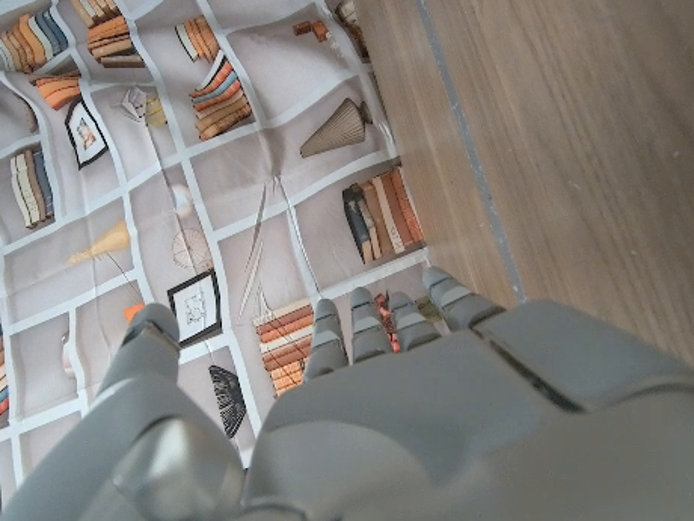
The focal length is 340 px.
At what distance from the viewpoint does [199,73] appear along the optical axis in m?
0.65

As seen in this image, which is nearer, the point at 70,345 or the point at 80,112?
the point at 70,345

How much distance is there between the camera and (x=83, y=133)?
0.64 meters

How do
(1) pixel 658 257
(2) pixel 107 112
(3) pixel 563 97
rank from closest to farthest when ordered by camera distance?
(1) pixel 658 257
(3) pixel 563 97
(2) pixel 107 112

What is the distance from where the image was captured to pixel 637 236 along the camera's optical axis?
6.25 inches

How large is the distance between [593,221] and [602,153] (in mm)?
33

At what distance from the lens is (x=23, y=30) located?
0.71 m

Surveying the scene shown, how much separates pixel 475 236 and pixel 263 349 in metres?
0.37

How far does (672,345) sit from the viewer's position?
6.16 inches

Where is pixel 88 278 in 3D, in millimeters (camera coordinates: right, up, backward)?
(-488, -31, -589)

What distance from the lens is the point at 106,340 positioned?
568 millimetres

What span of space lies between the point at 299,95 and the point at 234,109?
125 mm

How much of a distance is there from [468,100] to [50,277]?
0.76 metres

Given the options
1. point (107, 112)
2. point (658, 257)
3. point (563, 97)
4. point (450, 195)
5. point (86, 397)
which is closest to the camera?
point (658, 257)

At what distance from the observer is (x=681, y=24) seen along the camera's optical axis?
122 mm

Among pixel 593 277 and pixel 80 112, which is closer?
pixel 593 277

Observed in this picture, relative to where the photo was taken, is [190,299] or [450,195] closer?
[450,195]

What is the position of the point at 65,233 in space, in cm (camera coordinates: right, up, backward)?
(-55.7, 4.9, -61.7)

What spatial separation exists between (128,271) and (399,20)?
558mm

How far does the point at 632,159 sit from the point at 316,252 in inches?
17.58

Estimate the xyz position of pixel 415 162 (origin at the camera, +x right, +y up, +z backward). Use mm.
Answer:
(93, 125, -482)

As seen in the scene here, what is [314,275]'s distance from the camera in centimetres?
55.8

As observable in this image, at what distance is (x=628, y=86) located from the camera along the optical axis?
0.476 ft
